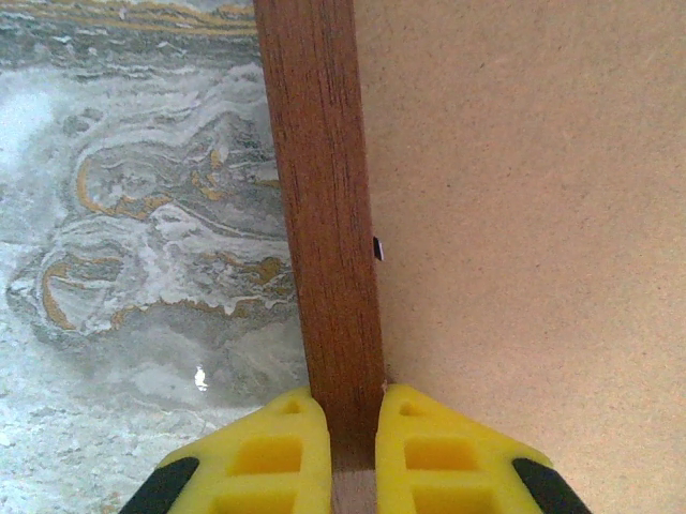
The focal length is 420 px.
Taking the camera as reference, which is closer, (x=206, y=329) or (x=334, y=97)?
(x=334, y=97)

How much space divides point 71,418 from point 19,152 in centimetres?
6.0

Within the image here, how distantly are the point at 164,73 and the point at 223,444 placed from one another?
0.218 ft

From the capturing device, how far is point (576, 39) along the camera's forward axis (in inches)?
3.18

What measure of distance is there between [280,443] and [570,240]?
0.07 meters

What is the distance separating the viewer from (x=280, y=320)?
94 mm

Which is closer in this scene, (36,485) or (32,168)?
(32,168)

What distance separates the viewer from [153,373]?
0.10 m

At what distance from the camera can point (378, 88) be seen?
8.1 centimetres

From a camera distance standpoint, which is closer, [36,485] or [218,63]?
[218,63]

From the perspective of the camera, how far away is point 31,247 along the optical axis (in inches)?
3.31

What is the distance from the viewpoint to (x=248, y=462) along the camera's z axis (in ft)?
0.23

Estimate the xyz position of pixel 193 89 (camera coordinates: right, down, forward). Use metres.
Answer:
(-0.029, -0.032, 0.079)

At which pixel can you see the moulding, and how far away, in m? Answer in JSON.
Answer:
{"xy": [323, 214], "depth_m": 0.075}

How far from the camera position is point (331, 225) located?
0.247ft

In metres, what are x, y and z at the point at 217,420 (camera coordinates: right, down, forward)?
(-0.031, 0.039, 0.100)

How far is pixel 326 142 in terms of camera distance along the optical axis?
72 millimetres

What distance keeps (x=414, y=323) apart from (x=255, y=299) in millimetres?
36
